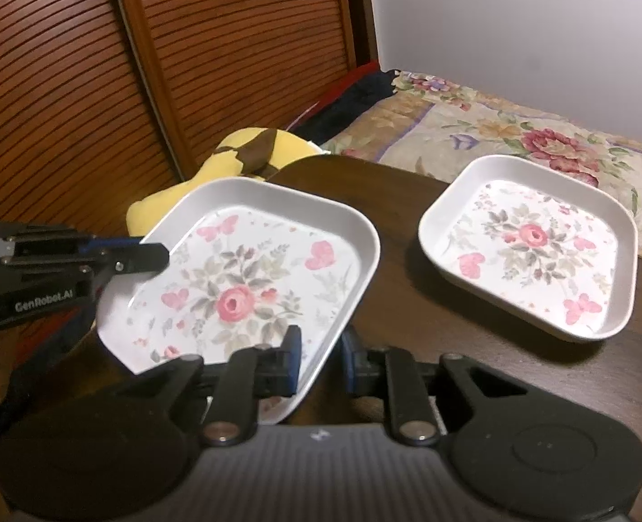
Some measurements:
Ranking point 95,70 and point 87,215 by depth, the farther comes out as point 87,215.
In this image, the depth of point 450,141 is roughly 79.1 cm.
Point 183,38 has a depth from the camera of 54.9 cm.
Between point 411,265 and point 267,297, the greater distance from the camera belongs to point 411,265.
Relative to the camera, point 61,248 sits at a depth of 17.0 cm.
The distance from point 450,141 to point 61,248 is 86.2 cm.
